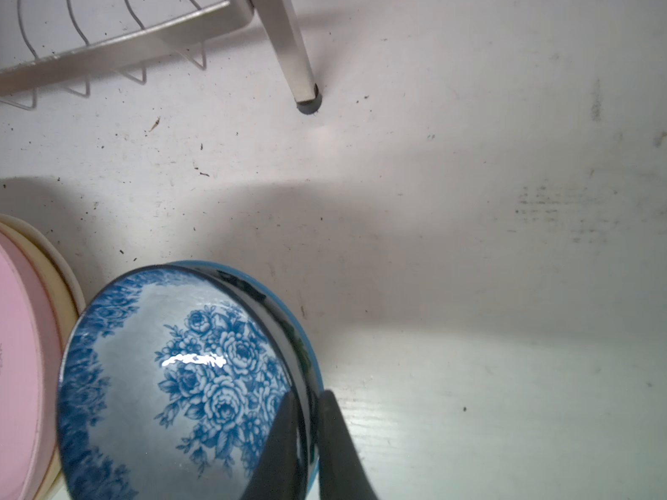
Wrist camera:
When the blue-patterned bowl at pixel (177, 381) is dragged toward the photo's centre, which side of it leads, right or left? -> right
Is the pixel column number of the tan plate at pixel (59, 293) higher than that of the image's centre column? -> no
